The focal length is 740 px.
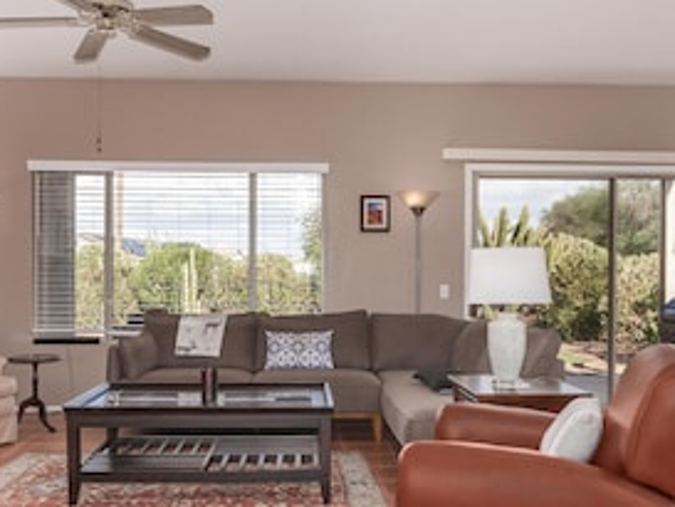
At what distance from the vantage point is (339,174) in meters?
6.40

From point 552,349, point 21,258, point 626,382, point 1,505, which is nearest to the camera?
point 626,382

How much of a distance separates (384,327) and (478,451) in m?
3.40

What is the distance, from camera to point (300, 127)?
6.40 m

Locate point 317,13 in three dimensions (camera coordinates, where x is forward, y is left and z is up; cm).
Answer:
(480, 13, 152)

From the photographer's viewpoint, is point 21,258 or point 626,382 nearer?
point 626,382

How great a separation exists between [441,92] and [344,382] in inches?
107

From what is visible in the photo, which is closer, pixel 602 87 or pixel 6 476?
pixel 6 476

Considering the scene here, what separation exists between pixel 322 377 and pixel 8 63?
349 cm

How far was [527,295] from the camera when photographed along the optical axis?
12.3 ft

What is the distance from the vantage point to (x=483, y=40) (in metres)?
5.32

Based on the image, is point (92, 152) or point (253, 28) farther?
point (92, 152)

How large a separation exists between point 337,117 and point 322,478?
11.6 ft

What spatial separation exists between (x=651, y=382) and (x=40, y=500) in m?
3.05

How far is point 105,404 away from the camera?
3.74 metres

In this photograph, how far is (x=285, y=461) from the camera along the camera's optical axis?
4.01m

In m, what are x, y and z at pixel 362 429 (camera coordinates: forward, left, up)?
(5.67, -0.18, -1.35)

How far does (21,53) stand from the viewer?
5596 millimetres

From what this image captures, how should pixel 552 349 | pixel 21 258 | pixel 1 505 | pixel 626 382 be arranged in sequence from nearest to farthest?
1. pixel 626 382
2. pixel 1 505
3. pixel 552 349
4. pixel 21 258

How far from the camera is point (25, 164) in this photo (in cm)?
628

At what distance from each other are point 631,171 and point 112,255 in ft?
15.0

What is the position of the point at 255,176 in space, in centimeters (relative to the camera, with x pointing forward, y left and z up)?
(642, 71, 65)

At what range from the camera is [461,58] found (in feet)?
18.9
